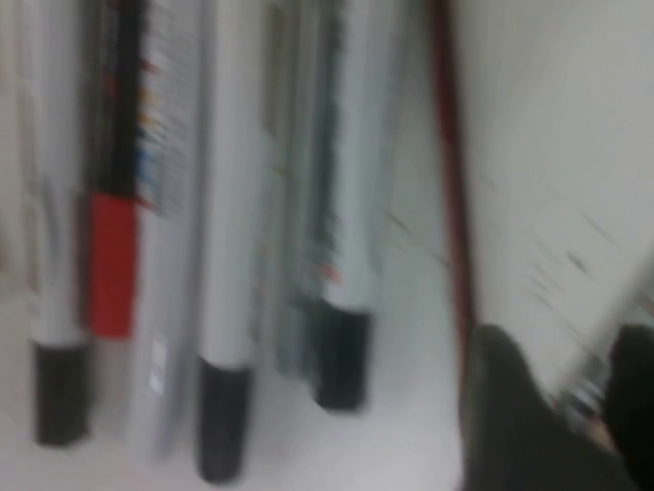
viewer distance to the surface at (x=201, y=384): 7.7 inches
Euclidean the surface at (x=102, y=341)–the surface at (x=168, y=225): 2.0 inches
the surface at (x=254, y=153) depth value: 7.1 inches
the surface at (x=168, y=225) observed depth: 7.1 inches
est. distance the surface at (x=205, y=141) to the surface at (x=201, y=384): 3.0 inches
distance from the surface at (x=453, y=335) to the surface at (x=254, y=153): 3.5 inches
